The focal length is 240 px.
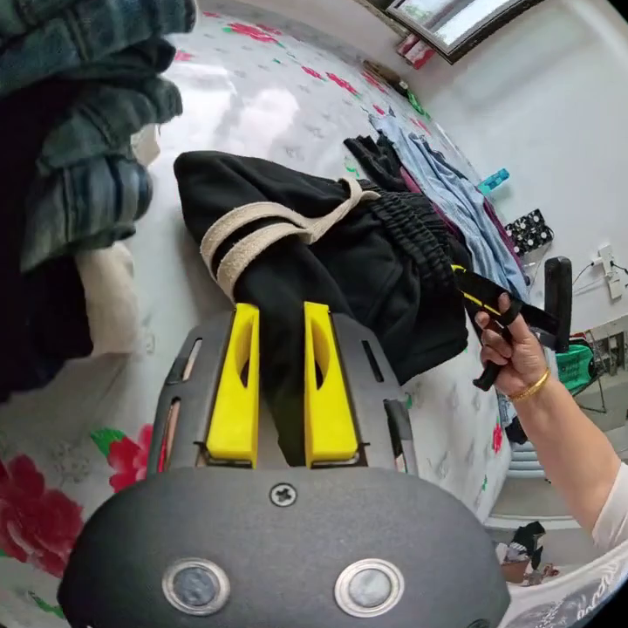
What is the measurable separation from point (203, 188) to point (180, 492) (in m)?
0.155

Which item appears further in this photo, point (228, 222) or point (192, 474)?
point (228, 222)

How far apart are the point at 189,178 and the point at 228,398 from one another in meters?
0.139

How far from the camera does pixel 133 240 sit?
126 mm

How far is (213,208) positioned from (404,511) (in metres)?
0.160

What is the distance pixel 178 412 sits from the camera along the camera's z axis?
66mm

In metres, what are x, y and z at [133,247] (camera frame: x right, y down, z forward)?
(-0.113, -0.042, 0.123)

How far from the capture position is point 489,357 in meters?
0.228

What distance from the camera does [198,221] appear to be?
0.132 m

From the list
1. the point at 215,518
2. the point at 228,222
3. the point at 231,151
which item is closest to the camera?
the point at 215,518

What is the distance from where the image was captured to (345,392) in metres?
0.081

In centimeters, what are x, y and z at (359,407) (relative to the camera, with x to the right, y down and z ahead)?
(1.5, 3.0, 7.6)

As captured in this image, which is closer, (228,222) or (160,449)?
(160,449)

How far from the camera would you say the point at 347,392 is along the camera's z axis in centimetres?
8.1

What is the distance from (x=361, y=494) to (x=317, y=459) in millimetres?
18

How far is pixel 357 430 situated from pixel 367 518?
2.8cm

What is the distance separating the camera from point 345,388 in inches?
3.26

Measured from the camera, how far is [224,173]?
130 mm

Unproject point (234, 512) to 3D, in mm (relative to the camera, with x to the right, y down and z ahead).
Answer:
(-16, 44, 42)

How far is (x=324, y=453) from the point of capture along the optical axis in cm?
6.3

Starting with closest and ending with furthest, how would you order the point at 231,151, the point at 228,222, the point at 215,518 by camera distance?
1. the point at 215,518
2. the point at 228,222
3. the point at 231,151

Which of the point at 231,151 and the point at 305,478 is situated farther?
the point at 231,151
